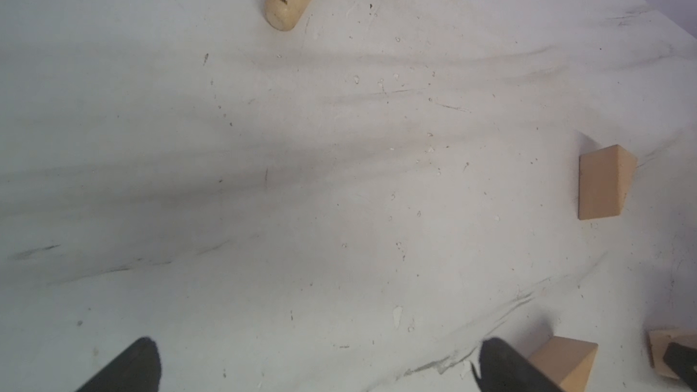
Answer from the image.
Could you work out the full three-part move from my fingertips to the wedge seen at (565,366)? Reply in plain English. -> 152 millimetres right, 105 millimetres down and 68 millimetres forward in the hand's frame.
